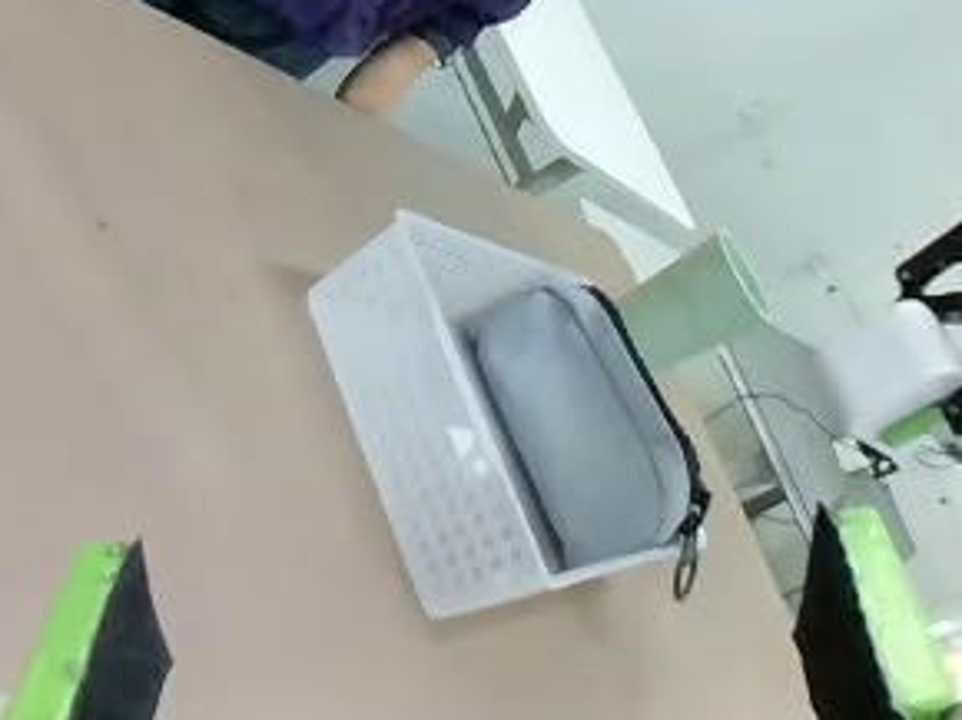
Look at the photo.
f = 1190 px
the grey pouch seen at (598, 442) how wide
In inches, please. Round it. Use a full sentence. The true width of the grey pouch seen at (598, 442) is 4 in.
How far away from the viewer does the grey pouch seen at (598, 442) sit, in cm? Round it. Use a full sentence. The grey pouch seen at (598, 442) has a depth from the camera of 76 cm.
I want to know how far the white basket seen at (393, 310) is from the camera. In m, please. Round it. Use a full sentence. The white basket seen at (393, 310) has a depth from the camera of 0.63 m.
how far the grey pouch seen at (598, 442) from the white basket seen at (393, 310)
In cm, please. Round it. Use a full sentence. The distance separating the grey pouch seen at (598, 442) and the white basket seen at (393, 310) is roughly 21 cm.
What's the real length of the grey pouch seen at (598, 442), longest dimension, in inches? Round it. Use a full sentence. A ruler laid along the grey pouch seen at (598, 442) would read about 7 in.
